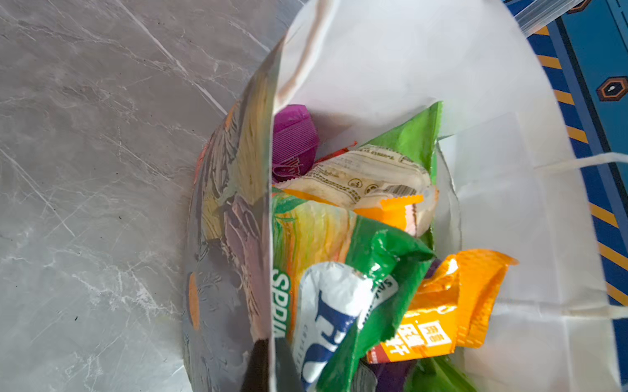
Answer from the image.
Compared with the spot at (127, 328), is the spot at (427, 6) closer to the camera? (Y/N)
Y
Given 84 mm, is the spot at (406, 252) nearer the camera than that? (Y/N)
N
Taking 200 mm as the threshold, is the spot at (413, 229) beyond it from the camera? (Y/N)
N
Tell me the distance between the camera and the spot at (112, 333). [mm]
254
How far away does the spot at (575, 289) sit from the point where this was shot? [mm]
146
